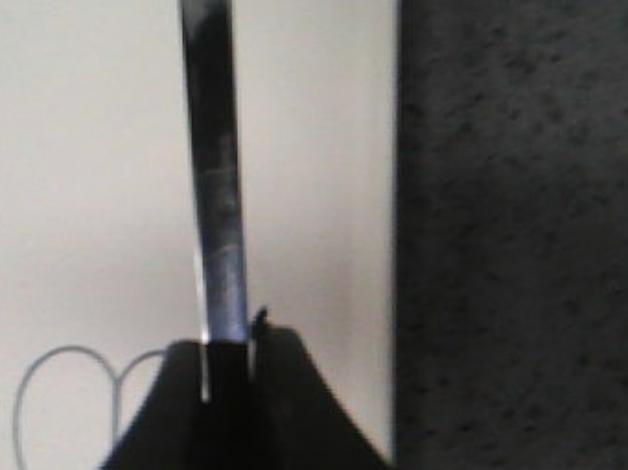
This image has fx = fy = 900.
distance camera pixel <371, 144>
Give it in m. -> 0.200
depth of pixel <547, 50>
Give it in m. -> 0.208
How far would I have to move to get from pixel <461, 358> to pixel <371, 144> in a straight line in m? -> 0.051
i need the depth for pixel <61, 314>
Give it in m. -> 0.213
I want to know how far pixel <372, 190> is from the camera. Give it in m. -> 0.199
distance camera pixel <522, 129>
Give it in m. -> 0.209
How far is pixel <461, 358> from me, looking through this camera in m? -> 0.209
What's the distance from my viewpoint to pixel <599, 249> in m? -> 0.208
